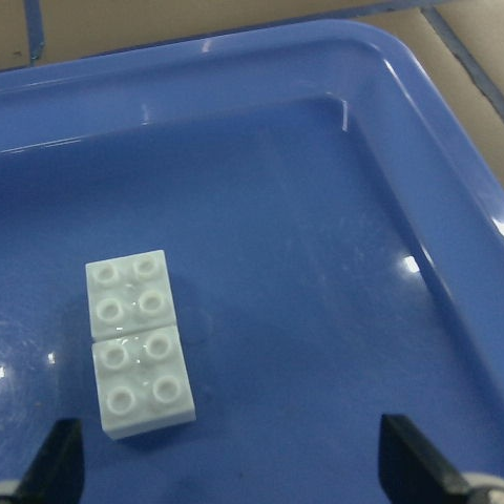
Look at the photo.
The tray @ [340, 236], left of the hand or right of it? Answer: Right.
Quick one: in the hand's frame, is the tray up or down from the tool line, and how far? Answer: 2.3 inches up.
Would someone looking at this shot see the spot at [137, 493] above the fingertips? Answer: No.
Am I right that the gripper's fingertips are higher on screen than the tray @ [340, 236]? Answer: No.
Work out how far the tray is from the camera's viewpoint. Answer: 8.9 inches.
